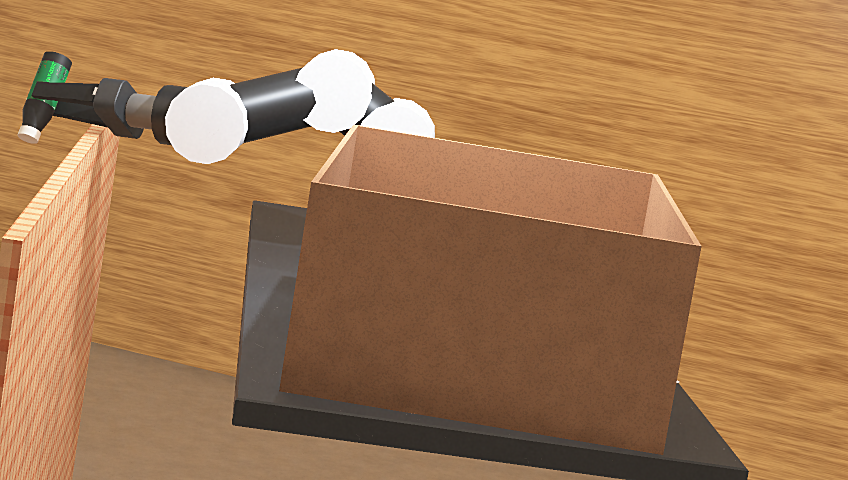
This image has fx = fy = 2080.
Weighing the surface at 44,119 against the surface at 721,342 for camera distance, the nearer is the surface at 44,119.
The scene depth at the surface at 352,269 is 6.9 ft.
The z-distance from the camera to the bottle located at 42,107 is 9.6 ft.
From the lens, the surface at 631,327 is about 6.9 ft away.
The distance between the lens and the surface at 323,142 is 18.0 ft.
Relative to the camera, the surface at 24,342 sits at a depth of 7.2 ft.
The surface at 365,143 has a depth from the camera of 8.8 ft.
